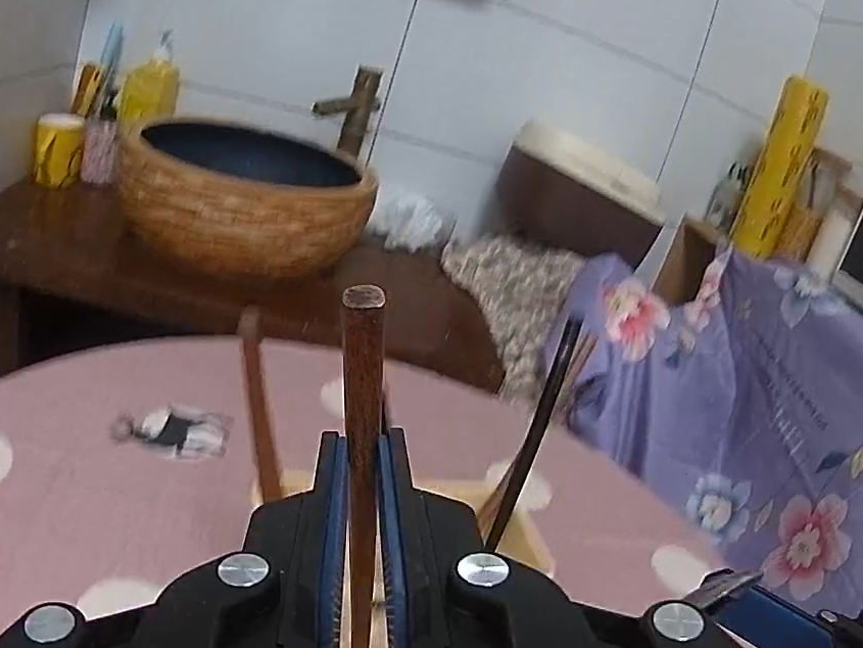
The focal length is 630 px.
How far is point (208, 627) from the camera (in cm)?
6.6
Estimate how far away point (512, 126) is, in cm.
115.2
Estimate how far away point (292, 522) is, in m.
0.094
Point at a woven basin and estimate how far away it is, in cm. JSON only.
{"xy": [250, 197], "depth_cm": 73.6}
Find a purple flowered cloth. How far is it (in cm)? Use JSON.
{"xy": [771, 381], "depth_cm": 87.1}
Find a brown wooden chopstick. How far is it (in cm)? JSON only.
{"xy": [363, 381], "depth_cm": 12.2}
